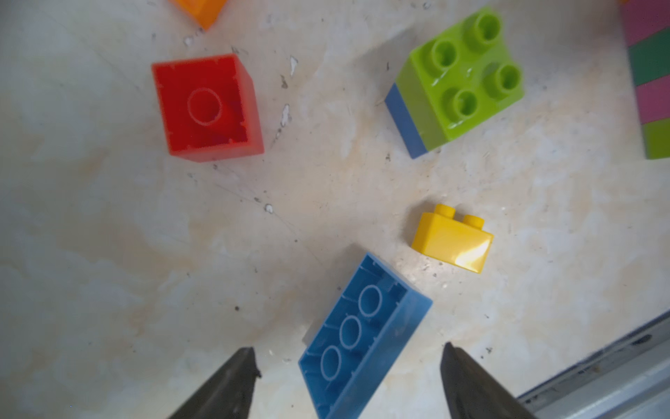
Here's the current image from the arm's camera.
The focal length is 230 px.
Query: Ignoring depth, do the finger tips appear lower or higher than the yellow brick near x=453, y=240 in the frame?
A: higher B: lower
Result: B: lower
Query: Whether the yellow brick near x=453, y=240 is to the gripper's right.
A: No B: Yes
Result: B: Yes
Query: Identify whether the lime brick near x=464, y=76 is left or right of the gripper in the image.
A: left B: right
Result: B: right
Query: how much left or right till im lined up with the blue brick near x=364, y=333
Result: 9mm to the right
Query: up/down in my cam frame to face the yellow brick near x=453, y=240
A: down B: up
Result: B: up
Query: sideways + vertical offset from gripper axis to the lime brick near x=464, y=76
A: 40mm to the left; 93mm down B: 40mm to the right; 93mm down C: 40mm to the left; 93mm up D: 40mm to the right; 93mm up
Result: D: 40mm to the right; 93mm up
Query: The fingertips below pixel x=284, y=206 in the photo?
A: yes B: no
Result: A: yes
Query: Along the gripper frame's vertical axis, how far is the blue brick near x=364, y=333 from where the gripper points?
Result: 4mm up
